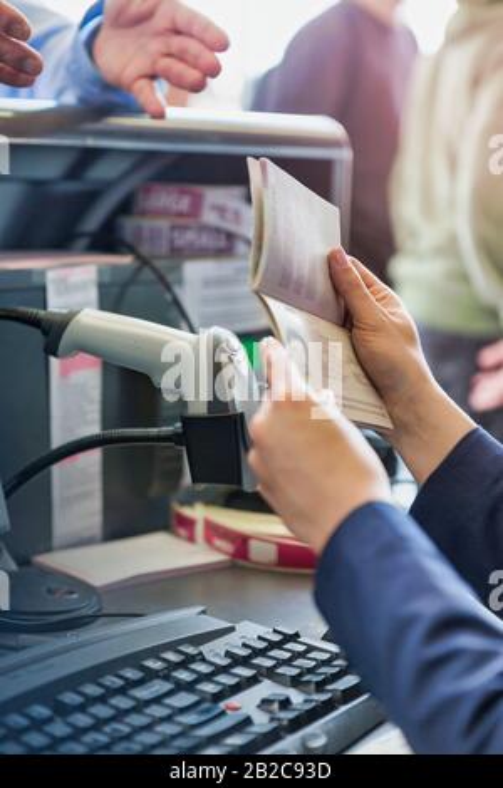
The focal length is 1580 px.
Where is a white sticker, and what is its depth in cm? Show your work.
Pixel: (74, 418)
Endpoints: (74, 270), (77, 542)
Span in pixels = sqrt((77 - 74)**2 + (542 - 270)**2) = 272 px
Actual span ~ 20.0 cm
Distance from the camera = focal length * actual span / span in pixels = 1580 * 20.0 / 272 = 116.2 cm
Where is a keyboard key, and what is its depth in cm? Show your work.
Pixel: (222, 726)
Endpoints: (195, 735), (250, 718)
Span in pixels = sqrt((250 - 195)**2 + (735 - 718)**2) = 58 px
Actual span ~ 3.0 cm
Distance from the camera = focal length * actual span / span in pixels = 1580 * 3.0 / 58 = 81.7 cm
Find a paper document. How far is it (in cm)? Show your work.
Pixel: (305, 287)
Endpoints: (262, 160), (362, 425)
Span in pixels = sqrt((362 - 262)**2 + (425 - 160)**2) = 283 px
Actual span ~ 16.6 cm
Distance from the camera = focal length * actual span / span in pixels = 1580 * 16.6 / 283 = 92.7 cm
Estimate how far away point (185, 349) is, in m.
0.95
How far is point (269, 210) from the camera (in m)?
0.89
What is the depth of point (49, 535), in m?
1.17
